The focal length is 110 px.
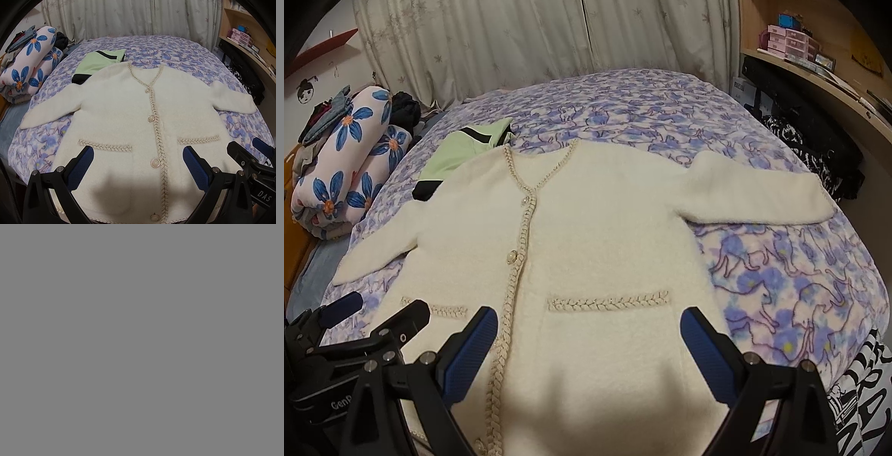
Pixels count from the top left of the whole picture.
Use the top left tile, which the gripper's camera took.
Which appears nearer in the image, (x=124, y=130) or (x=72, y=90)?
(x=124, y=130)

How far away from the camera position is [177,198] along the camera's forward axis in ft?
0.539

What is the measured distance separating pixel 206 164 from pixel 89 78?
514 mm

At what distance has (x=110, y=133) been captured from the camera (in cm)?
28.4

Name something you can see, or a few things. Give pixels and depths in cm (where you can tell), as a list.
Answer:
- bed [172,50]: 67.5 cm
- rolled quilt [32,69]

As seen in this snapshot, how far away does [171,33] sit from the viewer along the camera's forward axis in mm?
1020

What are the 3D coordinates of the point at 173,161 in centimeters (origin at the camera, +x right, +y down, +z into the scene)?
(8.5, 10.4, 22.1)

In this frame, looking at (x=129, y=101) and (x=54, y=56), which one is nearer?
(x=129, y=101)

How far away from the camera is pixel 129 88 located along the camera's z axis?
1.313 feet

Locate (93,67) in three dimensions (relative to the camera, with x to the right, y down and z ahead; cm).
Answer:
(-23.4, -26.5, 48.9)

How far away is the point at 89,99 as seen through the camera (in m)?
0.364

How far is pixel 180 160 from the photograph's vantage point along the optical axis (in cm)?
22.1

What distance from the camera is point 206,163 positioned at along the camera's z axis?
0.070m

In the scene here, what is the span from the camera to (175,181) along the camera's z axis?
0.189 meters

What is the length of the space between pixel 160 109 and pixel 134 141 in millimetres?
135

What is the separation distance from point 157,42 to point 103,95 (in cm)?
80.9

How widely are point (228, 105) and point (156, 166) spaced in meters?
0.421

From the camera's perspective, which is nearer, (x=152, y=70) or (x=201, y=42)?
(x=152, y=70)
